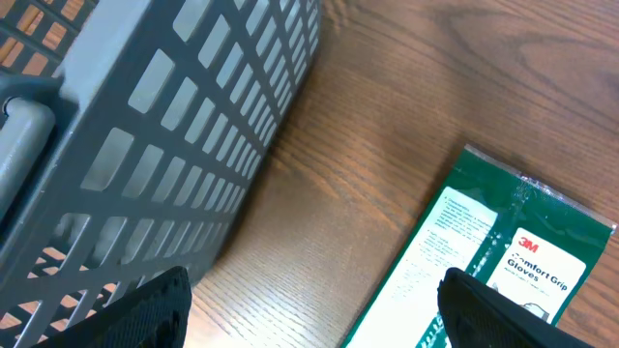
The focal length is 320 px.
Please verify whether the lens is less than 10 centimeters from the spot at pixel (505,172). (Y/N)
N.
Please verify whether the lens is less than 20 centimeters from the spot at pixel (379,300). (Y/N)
N.
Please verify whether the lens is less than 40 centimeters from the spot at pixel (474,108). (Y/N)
Y.
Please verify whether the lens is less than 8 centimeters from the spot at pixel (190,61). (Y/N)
N.
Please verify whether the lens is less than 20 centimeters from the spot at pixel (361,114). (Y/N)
N.
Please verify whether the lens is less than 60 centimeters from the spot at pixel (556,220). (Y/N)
Y.
